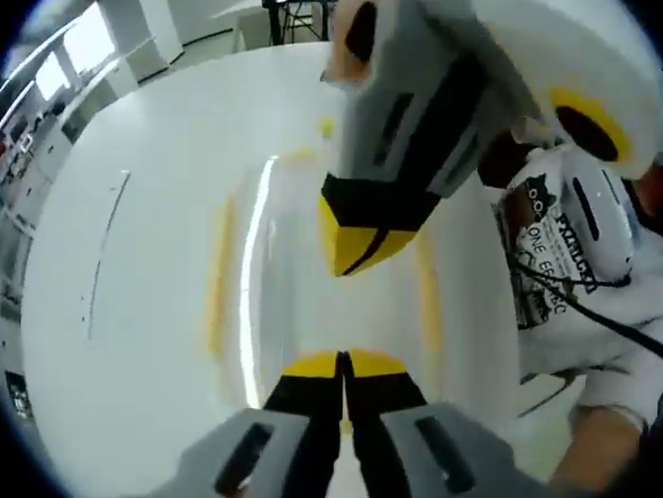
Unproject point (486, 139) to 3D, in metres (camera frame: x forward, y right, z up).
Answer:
(0.079, 0.067, 0.047)

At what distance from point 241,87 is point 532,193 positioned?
0.522 meters

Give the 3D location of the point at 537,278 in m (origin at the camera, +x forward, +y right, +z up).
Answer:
(0.208, 0.253, -0.039)

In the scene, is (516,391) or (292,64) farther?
(292,64)

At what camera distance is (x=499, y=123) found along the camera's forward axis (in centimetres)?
7.2

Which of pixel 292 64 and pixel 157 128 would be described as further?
pixel 292 64

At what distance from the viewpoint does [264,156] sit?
0.907 ft

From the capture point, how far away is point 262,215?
0.800 feet

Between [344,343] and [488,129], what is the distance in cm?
18.7

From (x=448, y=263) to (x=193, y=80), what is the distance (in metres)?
0.667

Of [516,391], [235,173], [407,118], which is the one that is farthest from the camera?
[235,173]

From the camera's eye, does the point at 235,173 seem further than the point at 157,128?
No

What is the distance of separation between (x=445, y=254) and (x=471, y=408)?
0.537 feet

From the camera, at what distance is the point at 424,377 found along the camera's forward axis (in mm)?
179

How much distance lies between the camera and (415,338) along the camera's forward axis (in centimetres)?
19.3

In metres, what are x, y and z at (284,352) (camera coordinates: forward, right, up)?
(0.192, -0.041, -0.091)

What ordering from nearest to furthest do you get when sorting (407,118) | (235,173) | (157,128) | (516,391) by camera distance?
(407,118)
(516,391)
(235,173)
(157,128)

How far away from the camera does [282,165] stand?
0.269 m

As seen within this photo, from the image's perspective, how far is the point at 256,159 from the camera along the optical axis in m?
0.276

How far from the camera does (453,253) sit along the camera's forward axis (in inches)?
8.72

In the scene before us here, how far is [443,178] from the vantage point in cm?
9.3

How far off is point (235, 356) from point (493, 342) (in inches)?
9.91

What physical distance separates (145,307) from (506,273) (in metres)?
0.413
